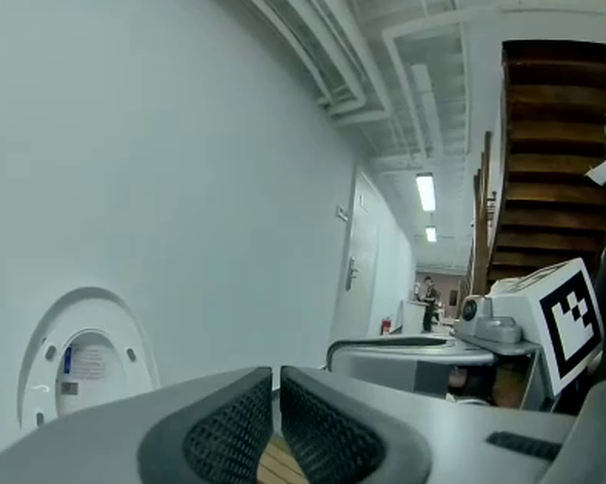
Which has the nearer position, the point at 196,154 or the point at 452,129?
the point at 196,154

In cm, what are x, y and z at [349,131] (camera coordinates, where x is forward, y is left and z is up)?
(226.1, -49.0, 112.6)

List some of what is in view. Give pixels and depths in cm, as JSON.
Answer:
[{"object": "raised lid", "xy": [85, 367], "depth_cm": 46.0}]

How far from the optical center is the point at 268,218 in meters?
1.294

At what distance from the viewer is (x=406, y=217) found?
405.9cm

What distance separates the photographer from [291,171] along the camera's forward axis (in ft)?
4.839

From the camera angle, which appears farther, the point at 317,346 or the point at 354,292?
the point at 354,292

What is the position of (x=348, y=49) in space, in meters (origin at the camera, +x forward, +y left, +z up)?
(1.337, -0.335, 1.299)

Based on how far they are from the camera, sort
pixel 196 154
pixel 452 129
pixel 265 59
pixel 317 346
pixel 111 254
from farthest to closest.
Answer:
pixel 452 129
pixel 317 346
pixel 265 59
pixel 196 154
pixel 111 254

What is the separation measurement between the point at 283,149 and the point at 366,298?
2033mm

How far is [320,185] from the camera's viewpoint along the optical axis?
178.0cm

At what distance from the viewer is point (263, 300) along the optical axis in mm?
1263

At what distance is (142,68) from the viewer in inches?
26.28

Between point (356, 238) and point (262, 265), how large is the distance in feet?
4.487

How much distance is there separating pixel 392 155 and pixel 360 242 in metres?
1.125

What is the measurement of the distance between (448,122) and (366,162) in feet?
3.192

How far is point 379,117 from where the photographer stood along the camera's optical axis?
1846 mm

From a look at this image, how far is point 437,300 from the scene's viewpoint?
4.581 m
